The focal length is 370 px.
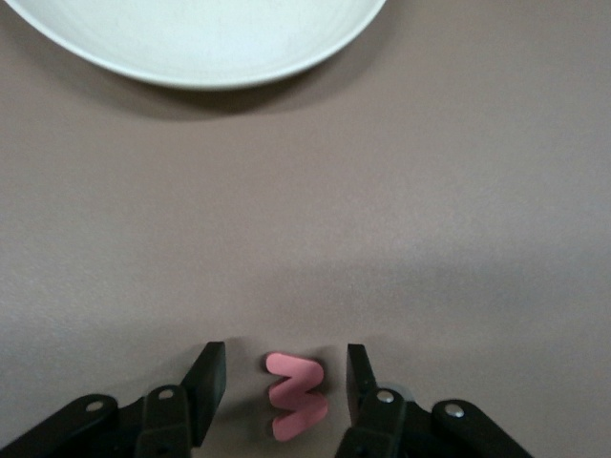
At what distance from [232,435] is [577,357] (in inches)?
6.93

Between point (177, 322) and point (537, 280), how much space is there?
0.596 feet

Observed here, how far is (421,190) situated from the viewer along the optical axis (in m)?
0.19

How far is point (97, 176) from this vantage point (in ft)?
0.55

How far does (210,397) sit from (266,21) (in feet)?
0.59

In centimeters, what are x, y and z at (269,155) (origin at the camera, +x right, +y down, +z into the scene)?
(-1.9, -3.8, 18.1)

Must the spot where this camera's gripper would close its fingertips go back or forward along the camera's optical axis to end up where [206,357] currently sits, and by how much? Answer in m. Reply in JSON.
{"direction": "back", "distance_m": 0.022}

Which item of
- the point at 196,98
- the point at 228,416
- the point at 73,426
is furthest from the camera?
the point at 196,98

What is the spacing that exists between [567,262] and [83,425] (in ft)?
0.74

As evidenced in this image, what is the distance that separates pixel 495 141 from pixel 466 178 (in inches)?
1.16

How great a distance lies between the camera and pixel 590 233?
0.20 metres

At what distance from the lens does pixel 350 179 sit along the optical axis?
0.608ft

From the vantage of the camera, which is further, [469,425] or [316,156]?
[316,156]

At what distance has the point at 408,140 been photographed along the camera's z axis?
0.19 m

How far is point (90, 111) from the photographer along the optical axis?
170 mm

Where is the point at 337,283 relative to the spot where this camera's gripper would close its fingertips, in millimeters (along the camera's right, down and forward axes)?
(24, -38, 12)

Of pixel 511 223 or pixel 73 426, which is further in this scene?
pixel 511 223

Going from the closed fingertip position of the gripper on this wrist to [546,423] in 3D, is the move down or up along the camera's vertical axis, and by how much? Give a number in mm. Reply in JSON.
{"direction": "down", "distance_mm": 32}

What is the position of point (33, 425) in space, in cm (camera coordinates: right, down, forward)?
(-11.0, 7.7, 14.7)

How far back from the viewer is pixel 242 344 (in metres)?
0.17

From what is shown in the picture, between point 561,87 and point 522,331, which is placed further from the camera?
point 561,87

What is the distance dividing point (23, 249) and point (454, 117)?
0.715 feet

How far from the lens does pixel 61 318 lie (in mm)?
155

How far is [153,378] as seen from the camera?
0.16 meters

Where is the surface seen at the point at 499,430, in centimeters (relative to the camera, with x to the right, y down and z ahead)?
(5.1, 5.3, 9.8)

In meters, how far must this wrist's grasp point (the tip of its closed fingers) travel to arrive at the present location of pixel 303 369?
0.009

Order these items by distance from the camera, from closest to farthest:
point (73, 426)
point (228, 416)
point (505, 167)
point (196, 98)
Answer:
point (73, 426) < point (228, 416) < point (196, 98) < point (505, 167)
